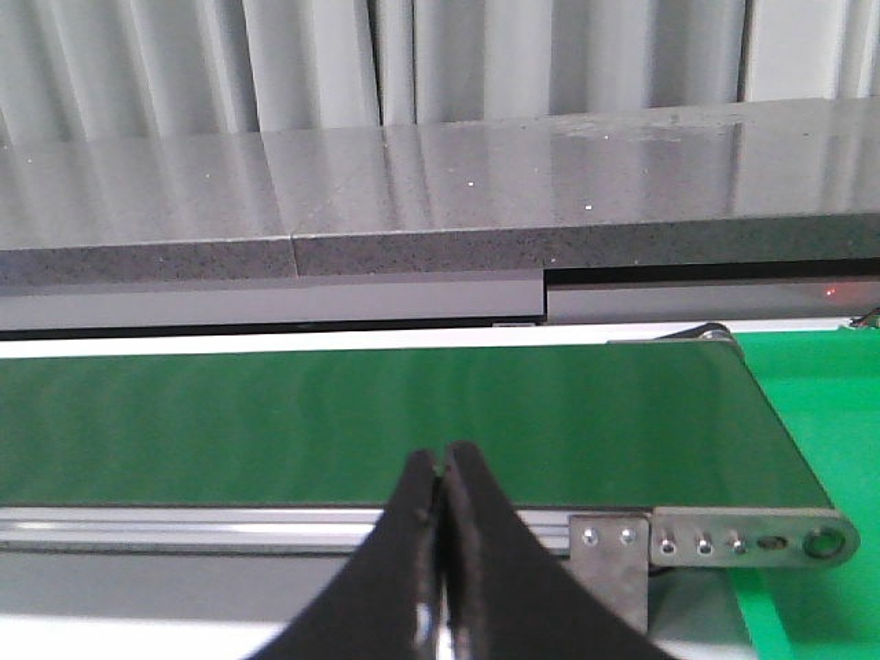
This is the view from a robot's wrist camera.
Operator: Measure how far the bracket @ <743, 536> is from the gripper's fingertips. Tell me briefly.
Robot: The straight-line distance between the gripper tips and the bracket @ <743, 536> is 21.3 centimetres.
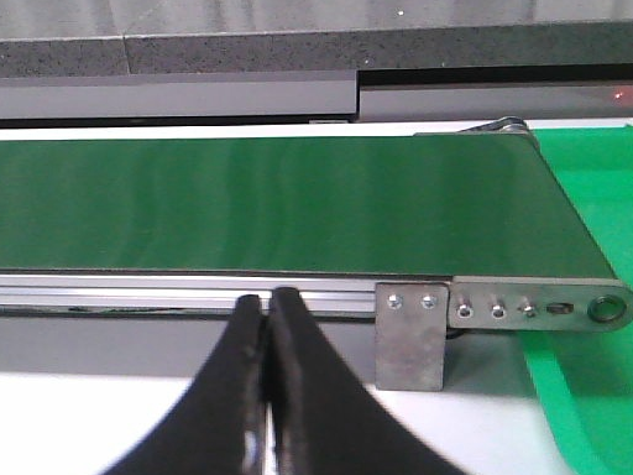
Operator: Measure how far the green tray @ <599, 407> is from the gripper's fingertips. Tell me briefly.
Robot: The straight-line distance between the gripper tips and the green tray @ <599, 407> is 25.4 centimetres.
